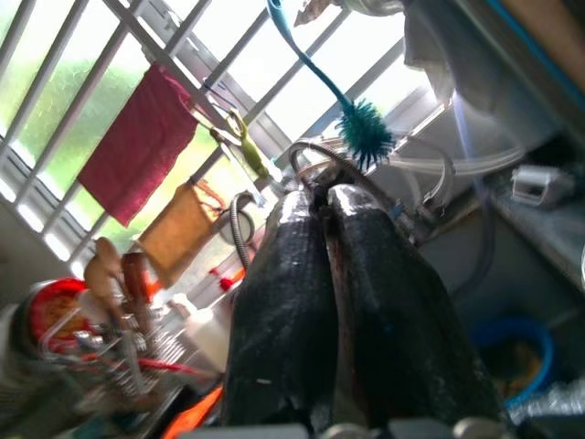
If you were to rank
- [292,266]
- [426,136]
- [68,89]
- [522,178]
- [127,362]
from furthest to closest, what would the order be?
[68,89]
[127,362]
[426,136]
[522,178]
[292,266]

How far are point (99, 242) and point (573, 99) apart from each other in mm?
822

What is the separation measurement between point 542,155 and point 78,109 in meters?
0.898

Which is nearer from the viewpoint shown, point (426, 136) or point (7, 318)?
point (426, 136)

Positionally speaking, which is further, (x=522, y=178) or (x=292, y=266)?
(x=522, y=178)

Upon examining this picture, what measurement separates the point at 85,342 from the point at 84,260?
0.790 feet

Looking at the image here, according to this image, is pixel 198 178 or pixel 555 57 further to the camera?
pixel 198 178

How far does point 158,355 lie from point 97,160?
1.467 feet

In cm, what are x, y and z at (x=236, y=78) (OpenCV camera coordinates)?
(-11.5, -27.1, 74.5)

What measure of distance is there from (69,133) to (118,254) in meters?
0.328

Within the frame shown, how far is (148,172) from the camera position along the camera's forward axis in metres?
0.784

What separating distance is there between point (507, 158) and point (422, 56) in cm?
17.6

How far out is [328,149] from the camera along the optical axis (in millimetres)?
482

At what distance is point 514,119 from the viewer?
0.408 metres

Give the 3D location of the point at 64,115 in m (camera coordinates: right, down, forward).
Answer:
(-0.527, -0.221, 0.843)

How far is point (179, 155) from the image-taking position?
2.501 feet

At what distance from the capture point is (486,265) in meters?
0.531

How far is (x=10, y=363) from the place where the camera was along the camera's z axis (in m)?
0.743

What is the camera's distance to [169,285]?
2.643 feet

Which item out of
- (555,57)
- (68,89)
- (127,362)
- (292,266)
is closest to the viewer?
(292,266)

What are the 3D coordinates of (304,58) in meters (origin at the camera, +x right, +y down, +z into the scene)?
(0.017, -0.220, 0.526)

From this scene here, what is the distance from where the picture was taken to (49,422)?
2.701ft

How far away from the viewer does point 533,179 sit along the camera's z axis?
1.161 ft
